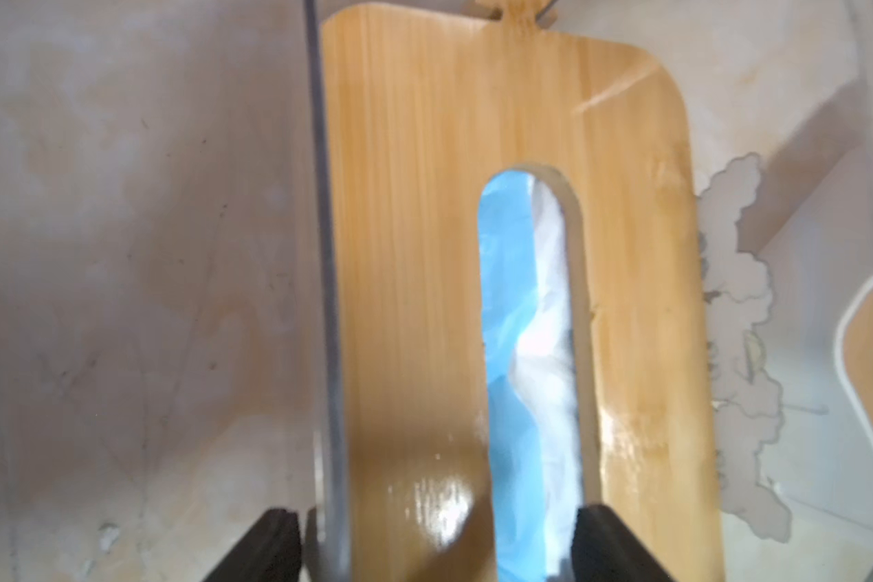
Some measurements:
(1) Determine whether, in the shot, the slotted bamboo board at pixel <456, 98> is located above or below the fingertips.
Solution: above
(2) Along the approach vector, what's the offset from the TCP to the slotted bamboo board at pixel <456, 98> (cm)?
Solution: 5.6 cm
